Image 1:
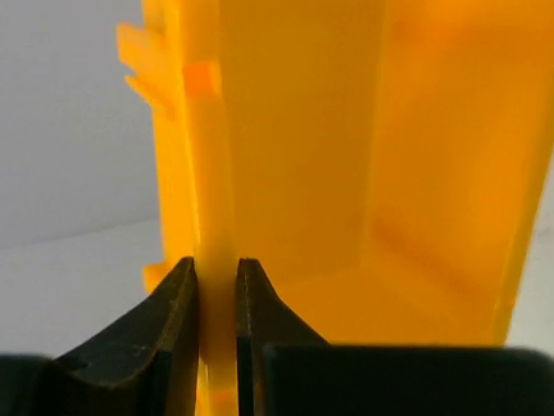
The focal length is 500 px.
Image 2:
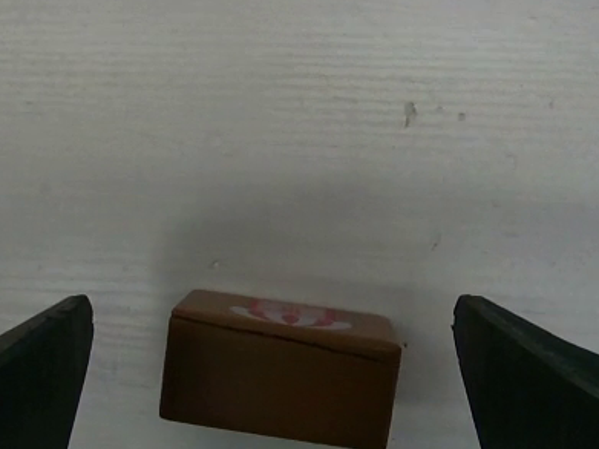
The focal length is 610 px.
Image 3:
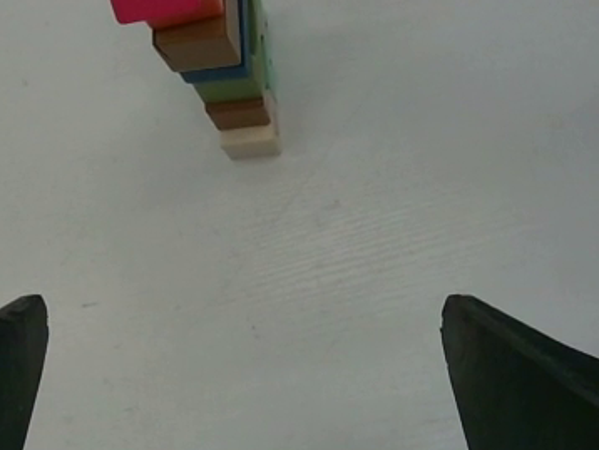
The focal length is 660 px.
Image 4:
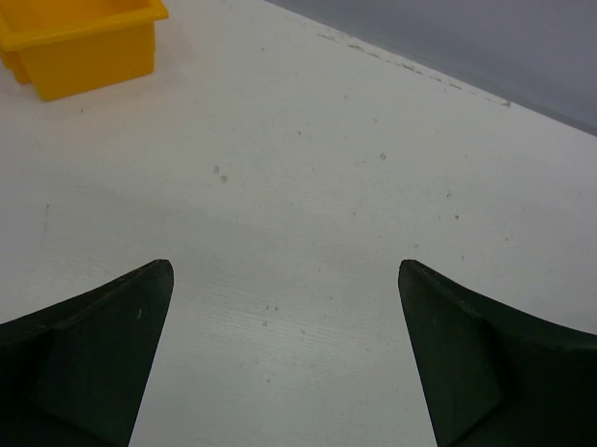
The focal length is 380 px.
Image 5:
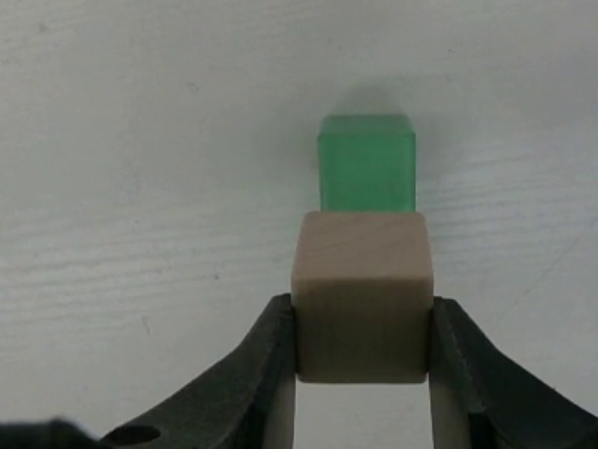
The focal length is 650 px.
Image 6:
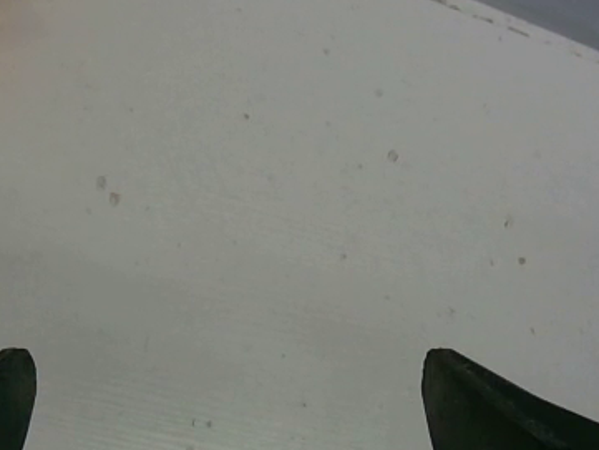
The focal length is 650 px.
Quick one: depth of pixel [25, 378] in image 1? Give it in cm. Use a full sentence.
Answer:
Relative to the camera, pixel [25, 378] in image 1 sits at a depth of 3.4 centimeters.
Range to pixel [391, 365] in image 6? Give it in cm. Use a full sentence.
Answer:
Along the camera's viewing axis, pixel [391, 365] in image 6 is 36.7 centimeters out.
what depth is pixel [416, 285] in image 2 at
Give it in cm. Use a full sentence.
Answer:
Along the camera's viewing axis, pixel [416, 285] in image 2 is 17.7 centimeters out.
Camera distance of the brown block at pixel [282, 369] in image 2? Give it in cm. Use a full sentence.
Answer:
The camera depth at the brown block at pixel [282, 369] in image 2 is 15.1 centimeters.
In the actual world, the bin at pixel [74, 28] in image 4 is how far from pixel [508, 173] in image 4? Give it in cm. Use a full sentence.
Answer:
A string stretched from the bin at pixel [74, 28] in image 4 to pixel [508, 173] in image 4 would measure 48.9 centimeters.
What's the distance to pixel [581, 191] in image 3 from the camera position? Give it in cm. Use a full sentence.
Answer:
Pixel [581, 191] in image 3 sits 35.7 centimeters from the camera.
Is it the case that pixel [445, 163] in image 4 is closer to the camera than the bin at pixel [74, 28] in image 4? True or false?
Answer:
false
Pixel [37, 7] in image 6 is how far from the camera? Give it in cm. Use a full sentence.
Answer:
Measured from the camera, pixel [37, 7] in image 6 is 37.7 centimeters away.
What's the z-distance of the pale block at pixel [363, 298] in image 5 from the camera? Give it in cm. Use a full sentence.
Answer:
The pale block at pixel [363, 298] in image 5 sits 13.3 centimeters from the camera.
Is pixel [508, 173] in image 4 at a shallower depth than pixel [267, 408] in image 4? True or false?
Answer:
false
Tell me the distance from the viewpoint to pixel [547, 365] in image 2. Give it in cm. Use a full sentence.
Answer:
The distance from the camera to pixel [547, 365] in image 2 comes out to 10.0 centimeters.
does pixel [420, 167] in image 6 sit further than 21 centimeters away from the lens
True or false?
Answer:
true
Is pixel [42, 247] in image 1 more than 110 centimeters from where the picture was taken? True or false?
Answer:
false
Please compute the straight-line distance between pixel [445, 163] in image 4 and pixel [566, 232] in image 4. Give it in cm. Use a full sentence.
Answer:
distance from pixel [445, 163] in image 4 to pixel [566, 232] in image 4 is roughly 19.0 centimeters
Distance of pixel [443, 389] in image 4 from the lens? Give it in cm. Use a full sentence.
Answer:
The range from the camera to pixel [443, 389] in image 4 is 10.6 centimeters.
